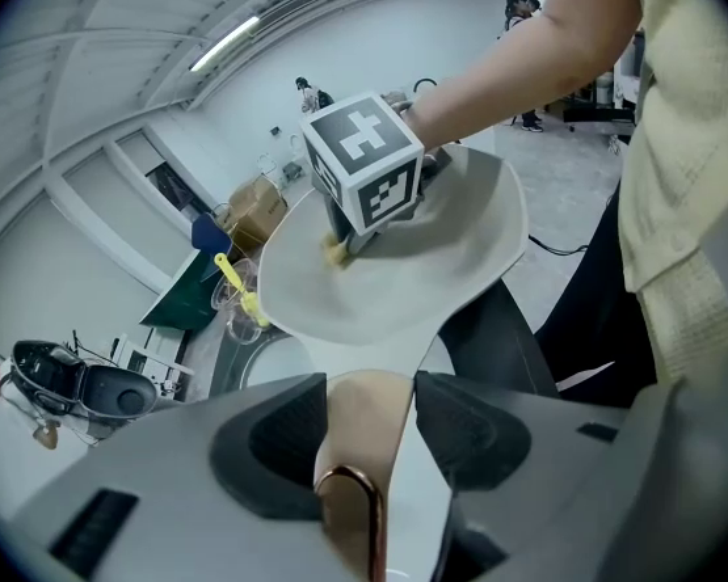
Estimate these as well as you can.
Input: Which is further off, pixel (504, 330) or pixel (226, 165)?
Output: pixel (226, 165)
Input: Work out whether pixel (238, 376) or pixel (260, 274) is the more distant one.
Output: pixel (238, 376)
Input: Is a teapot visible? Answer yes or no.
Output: no
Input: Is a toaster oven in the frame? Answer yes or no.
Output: no
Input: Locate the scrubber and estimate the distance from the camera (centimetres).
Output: (333, 249), 28 centimeters
